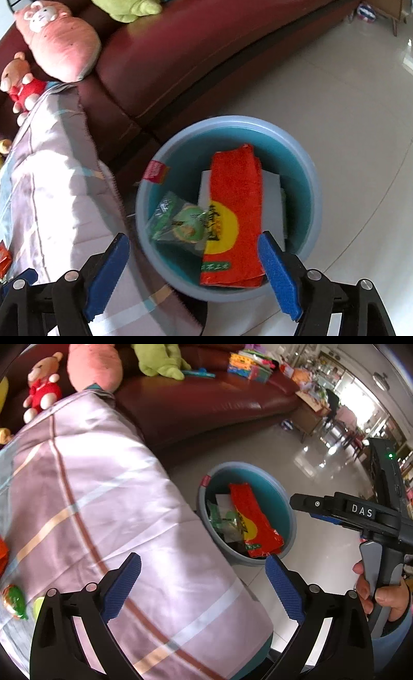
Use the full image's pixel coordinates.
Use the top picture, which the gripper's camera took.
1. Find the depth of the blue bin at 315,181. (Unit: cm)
20.3 centimetres.
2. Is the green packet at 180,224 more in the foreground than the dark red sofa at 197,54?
Yes.
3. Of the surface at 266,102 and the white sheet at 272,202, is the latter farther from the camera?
No.
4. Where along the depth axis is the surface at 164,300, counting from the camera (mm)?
209 millimetres.
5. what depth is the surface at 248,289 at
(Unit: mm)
183 millimetres.
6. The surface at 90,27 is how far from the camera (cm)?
55.1 centimetres.
